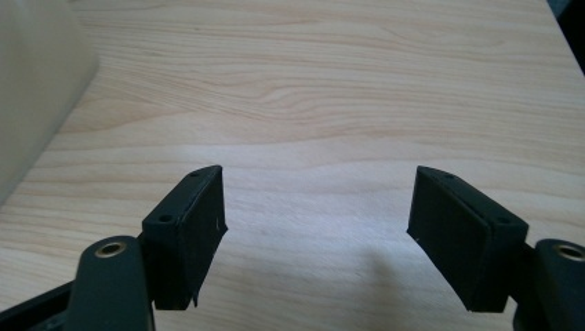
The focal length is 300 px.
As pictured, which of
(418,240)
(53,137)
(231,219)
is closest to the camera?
(418,240)

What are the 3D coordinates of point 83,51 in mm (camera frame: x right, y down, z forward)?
(-117, -64, 167)

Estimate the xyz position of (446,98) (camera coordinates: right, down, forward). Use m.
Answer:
(0.086, -0.037, 0.166)

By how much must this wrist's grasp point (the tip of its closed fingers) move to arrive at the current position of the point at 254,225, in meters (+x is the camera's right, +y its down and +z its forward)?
(-0.025, 0.019, 0.014)

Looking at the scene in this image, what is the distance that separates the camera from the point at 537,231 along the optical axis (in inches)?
4.88

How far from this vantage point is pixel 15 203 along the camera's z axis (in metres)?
0.132

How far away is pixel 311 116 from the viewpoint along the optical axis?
159 millimetres

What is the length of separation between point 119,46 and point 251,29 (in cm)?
8.7

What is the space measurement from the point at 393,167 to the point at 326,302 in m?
0.069

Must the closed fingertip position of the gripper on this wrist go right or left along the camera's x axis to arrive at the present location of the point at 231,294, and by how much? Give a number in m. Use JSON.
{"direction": "left", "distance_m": 0.031}

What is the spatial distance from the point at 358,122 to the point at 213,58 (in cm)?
9.8

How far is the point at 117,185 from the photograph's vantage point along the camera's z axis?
13.7 centimetres

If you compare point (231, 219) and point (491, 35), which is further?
point (491, 35)

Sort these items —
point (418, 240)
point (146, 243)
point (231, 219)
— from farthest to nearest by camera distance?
point (231, 219), point (418, 240), point (146, 243)

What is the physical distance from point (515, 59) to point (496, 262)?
0.173 meters

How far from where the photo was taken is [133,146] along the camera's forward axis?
14.9 cm

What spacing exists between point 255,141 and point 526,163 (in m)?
0.131

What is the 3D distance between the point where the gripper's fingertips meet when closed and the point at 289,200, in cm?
2.4

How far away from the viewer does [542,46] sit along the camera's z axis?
19.2 centimetres

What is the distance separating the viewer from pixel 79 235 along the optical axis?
0.406ft

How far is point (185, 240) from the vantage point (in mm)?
67

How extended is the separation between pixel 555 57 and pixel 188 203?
0.764ft

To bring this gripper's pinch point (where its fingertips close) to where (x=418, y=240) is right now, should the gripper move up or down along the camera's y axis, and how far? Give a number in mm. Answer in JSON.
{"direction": "down", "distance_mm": 20}

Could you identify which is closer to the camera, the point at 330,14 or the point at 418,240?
the point at 418,240

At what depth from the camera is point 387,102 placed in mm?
164

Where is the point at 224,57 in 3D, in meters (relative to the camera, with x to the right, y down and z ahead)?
(-0.042, -0.067, 0.187)

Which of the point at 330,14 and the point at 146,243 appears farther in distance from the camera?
the point at 330,14
